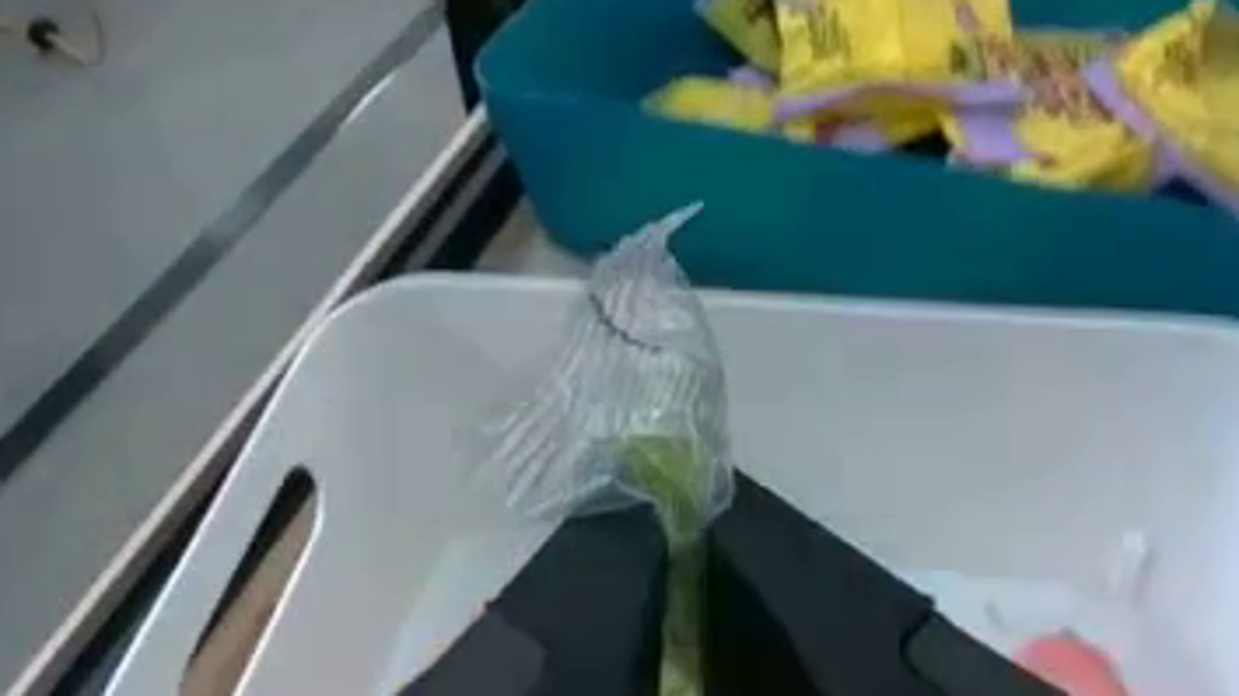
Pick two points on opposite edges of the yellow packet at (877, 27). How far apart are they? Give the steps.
Real size ≈ 7.6 cm
Opposite edges: (783, 34), (1010, 19)
Apparent size = √((1010 - 783)² + (34 - 19)²) = 227 px
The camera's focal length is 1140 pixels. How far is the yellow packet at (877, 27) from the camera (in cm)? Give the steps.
Depth = focal length × real size / apparent size = 1140 × 7.6 / 227 = 38.2 cm
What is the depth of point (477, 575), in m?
0.277
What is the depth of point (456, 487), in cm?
27.4
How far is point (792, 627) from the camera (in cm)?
7.2
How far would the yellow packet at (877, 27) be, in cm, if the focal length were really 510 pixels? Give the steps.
Depth = focal length × real size / apparent size = 510 × 7.6 / 227 = 17.1 cm
